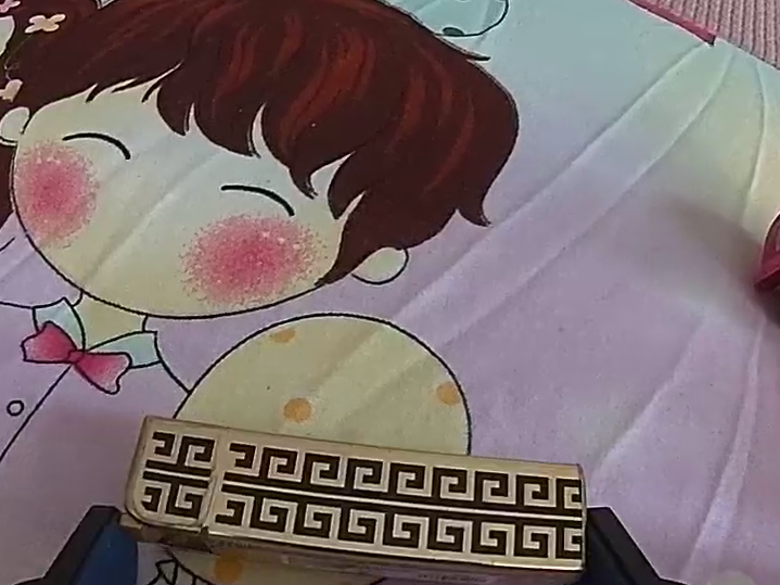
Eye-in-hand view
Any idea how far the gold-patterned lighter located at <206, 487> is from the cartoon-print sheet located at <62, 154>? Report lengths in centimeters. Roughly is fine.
11 cm
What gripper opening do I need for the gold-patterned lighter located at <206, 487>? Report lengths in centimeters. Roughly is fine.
2 cm
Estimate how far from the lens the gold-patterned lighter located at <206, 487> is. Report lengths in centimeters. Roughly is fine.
11 cm
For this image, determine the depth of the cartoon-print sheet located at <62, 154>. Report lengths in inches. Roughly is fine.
6 in
